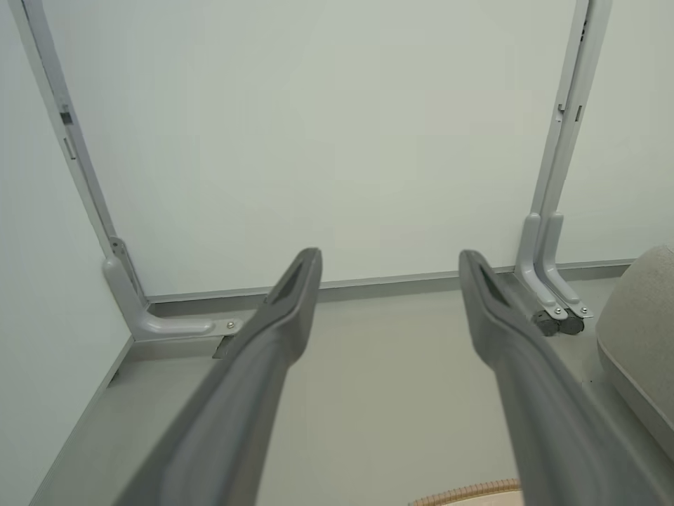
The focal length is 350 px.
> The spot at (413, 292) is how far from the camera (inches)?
I'd estimate 36.3 inches.
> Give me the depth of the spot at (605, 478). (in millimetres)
It's 46 millimetres away.
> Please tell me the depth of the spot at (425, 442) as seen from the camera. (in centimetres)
It's about 58.1 centimetres away.
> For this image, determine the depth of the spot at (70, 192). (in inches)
Estimated at 22.7 inches.
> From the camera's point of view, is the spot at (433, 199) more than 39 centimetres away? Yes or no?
yes
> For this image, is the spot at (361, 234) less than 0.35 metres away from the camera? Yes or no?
no
